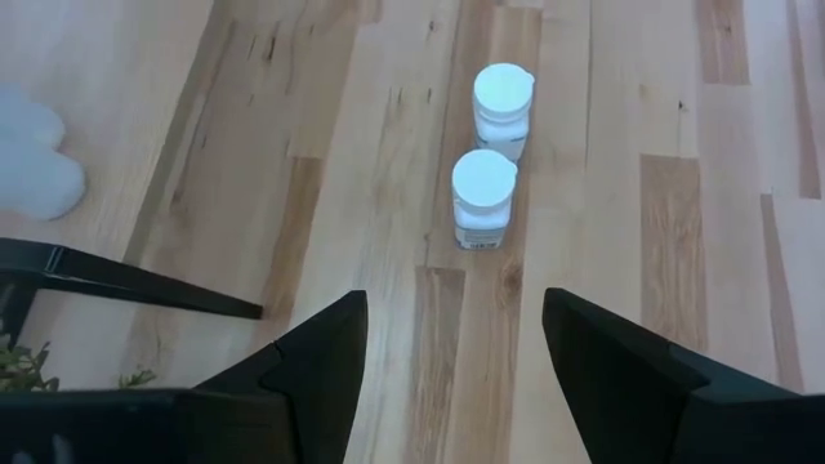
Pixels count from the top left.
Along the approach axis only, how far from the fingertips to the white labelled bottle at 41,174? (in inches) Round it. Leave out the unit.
3
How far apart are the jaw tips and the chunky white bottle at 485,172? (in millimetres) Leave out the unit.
159
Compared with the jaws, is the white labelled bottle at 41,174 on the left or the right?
left
